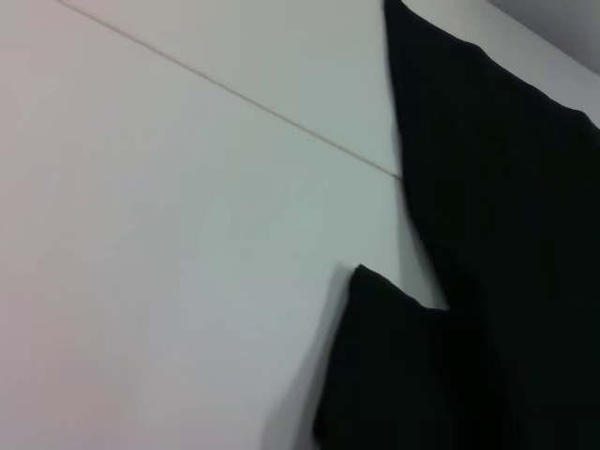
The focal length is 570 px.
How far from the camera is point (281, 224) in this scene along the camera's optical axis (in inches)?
10.83

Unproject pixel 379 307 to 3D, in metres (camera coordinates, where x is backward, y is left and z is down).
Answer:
(-0.270, -0.040, 0.037)

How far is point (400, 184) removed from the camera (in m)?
0.36

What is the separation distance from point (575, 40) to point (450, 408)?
818mm

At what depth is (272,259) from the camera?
25.6 cm

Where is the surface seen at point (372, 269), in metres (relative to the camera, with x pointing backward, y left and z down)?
(-0.289, -0.040, 0.021)

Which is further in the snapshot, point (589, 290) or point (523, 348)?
point (589, 290)

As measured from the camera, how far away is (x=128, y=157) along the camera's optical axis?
0.25 m

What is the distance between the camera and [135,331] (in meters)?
0.20

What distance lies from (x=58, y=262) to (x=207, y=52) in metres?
0.19

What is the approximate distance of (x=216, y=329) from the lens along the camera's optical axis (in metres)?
0.21

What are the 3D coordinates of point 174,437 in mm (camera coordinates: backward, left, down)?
(-181, 37, 66)

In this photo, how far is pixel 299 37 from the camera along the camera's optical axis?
42.2cm

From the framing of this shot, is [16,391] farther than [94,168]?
No

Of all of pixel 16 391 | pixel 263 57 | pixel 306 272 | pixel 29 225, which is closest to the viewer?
pixel 16 391

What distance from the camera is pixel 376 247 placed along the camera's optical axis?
0.993ft

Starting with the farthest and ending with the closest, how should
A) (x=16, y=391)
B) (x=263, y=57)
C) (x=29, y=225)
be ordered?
(x=263, y=57) → (x=29, y=225) → (x=16, y=391)

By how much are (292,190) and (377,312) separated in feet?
0.25

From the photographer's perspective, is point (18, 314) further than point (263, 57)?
No

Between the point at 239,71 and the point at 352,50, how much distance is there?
143 mm

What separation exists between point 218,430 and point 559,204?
0.37m

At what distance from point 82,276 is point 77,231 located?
0.067 feet

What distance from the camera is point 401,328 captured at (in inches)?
10.61
